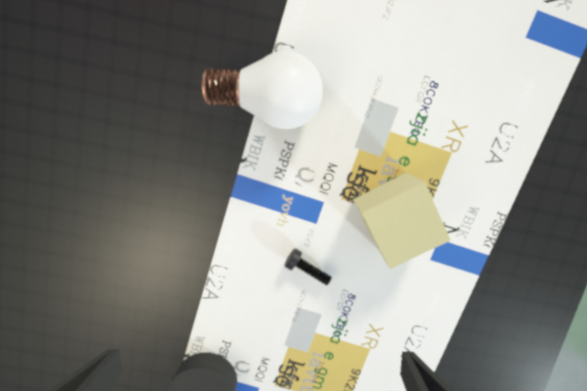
Please tell me how far I should go up or down in the gripper's own frame to center on the cylinder near 203,388. Reply in plain English.
To line the gripper up with the cylinder near 203,388 in its own frame, it must move 6.5 inches down.
How far should you strafe to line up with the block near 402,220? Reply in plain English.
The side-to-side move that centers the gripper on the block near 402,220 is 3.4 inches to the right.
Does the extended centerline of the gripper come within 2 inches of the bulb near 269,89?
No
